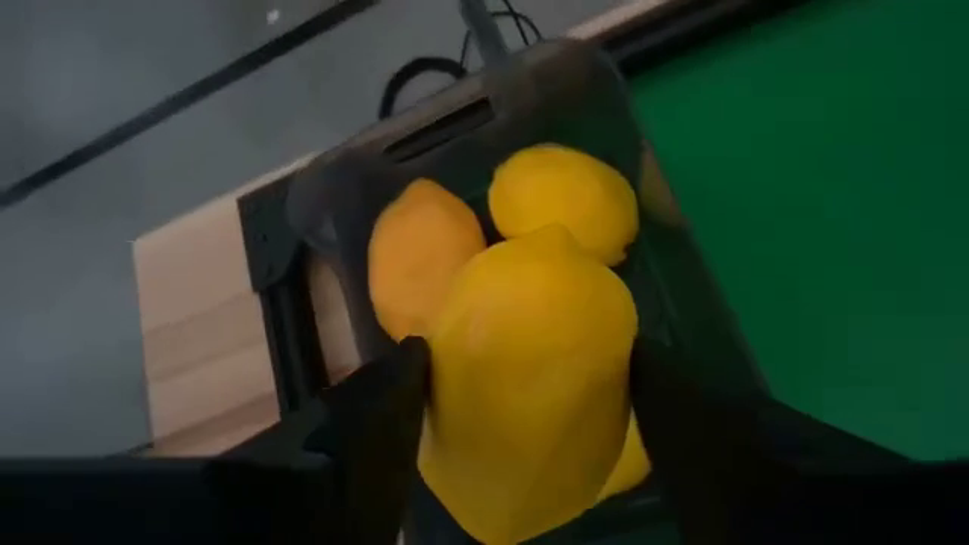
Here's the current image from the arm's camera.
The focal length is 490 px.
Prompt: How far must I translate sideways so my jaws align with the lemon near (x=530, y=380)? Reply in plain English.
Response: Roughly 0.2 cm to the left.

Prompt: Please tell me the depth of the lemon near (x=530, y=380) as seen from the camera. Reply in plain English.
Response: Around 9.5 cm.

